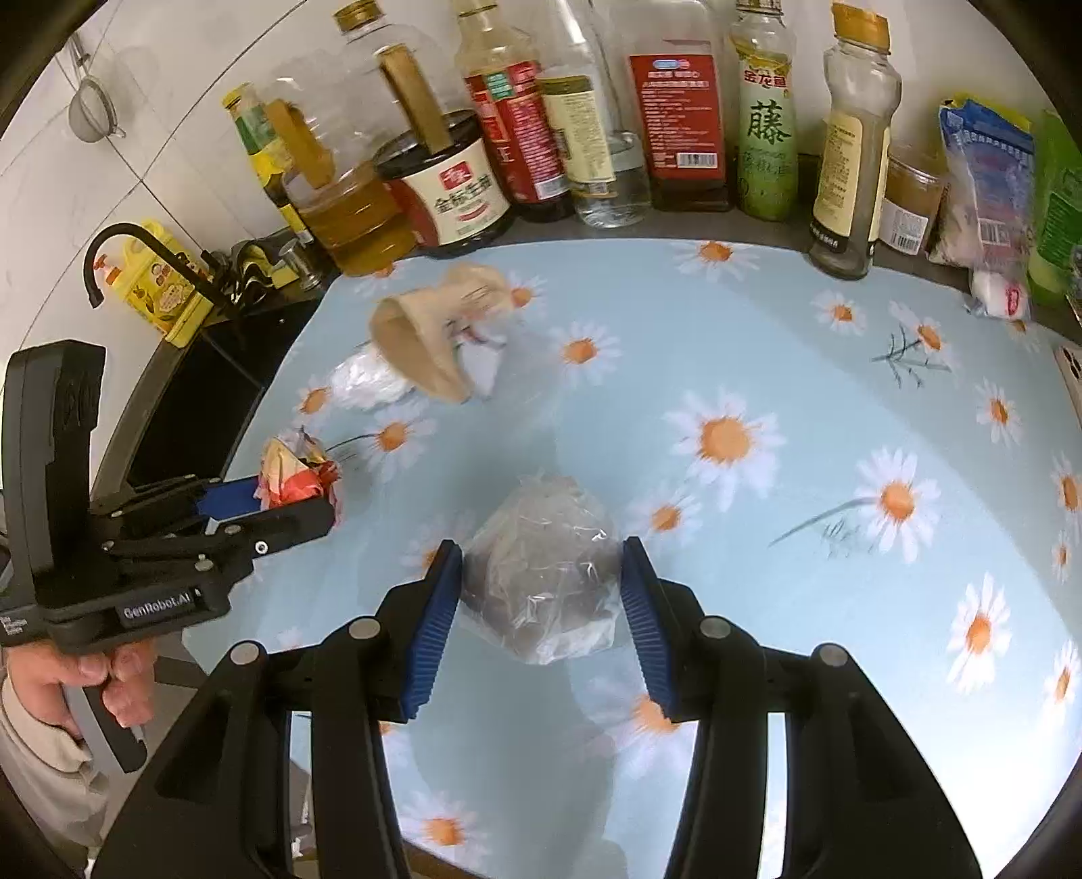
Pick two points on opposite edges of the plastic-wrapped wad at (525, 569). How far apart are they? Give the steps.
Actual size: about 4.2 cm
Edge pixels: (465, 569), (619, 570)
Size in the image = sqrt((619 - 465)^2 + (570 - 569)^2) = 154 px
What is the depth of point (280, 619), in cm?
22.6
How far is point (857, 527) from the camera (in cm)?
15.6
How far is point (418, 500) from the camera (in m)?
0.23
